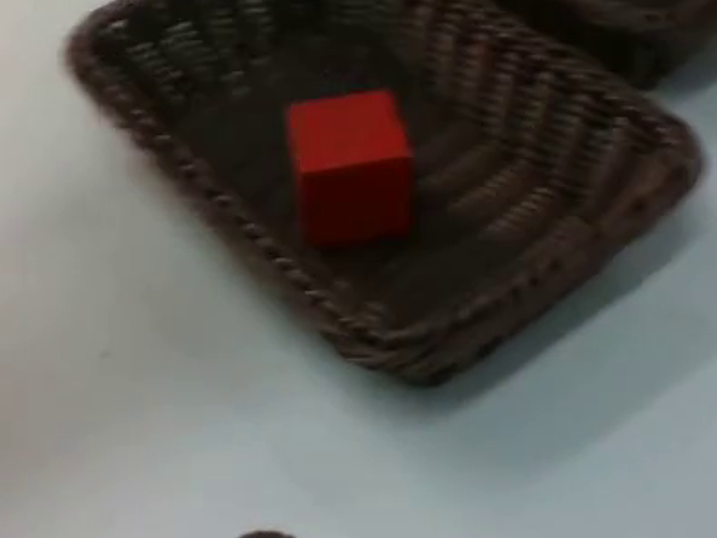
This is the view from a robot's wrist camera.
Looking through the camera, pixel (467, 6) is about 57.6 centimeters away.
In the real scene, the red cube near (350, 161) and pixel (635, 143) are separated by 13.0 centimeters, point to point.
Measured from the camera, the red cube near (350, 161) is 49.8 centimeters away.
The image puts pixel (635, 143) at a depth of 50.9 centimeters.
